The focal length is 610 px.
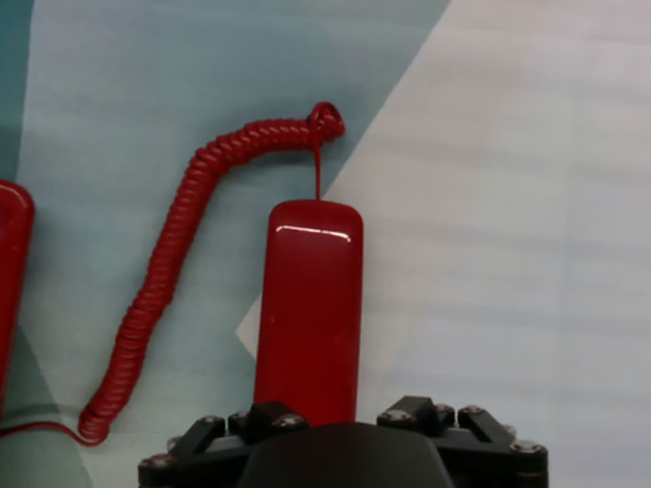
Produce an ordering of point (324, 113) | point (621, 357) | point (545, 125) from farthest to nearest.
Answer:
1. point (621, 357)
2. point (545, 125)
3. point (324, 113)

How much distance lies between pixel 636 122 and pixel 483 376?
0.500 feet

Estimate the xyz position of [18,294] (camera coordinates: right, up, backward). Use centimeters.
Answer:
(-13.3, -2.2, -27.1)

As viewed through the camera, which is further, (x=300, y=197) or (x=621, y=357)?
(x=621, y=357)

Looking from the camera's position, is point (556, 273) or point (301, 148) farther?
point (556, 273)

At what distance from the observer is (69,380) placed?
0.305 metres

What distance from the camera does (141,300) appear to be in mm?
290

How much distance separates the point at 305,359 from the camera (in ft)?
0.914

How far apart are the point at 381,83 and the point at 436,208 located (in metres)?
0.067

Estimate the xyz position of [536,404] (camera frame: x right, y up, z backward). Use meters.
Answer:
(0.114, -0.087, -0.328)

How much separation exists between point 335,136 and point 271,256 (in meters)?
0.064

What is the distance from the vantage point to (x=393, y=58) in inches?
11.59

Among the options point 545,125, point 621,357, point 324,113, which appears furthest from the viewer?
point 621,357

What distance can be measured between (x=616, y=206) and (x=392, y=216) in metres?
0.118

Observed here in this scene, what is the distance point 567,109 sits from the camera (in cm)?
30.5

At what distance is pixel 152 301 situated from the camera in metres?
0.290

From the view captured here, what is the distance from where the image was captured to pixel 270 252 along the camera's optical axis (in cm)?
27.7

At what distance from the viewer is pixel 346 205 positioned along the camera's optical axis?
28.9 centimetres

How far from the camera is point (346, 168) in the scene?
0.985 feet

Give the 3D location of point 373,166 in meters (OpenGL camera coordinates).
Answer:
(0.024, 0.038, -0.301)

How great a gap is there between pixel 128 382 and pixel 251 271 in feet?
0.257

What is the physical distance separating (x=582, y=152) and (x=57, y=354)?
0.279 meters

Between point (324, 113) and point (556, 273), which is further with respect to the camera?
point (556, 273)
